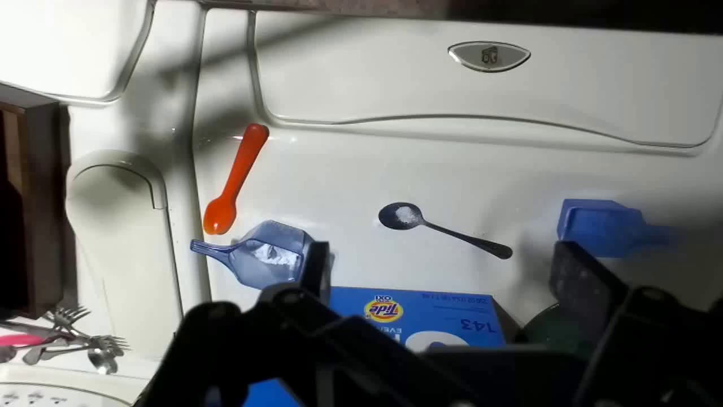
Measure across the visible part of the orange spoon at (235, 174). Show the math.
Real size ≈ 15.8 cm
Edges: (211, 235), (257, 123)
Size in the image = √((257 - 211)² + (235 - 123)²) = 121 px
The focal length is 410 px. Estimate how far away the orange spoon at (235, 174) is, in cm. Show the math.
Depth = focal length · real size / size in the image = 410 · 15.8 / 121 = 53.5 cm
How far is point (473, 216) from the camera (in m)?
0.51
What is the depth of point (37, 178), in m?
0.49
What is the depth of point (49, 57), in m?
0.49
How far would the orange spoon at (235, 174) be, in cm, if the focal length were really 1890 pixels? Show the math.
Depth = focal length · real size / size in the image = 1890 · 15.8 / 121 = 246.8 cm
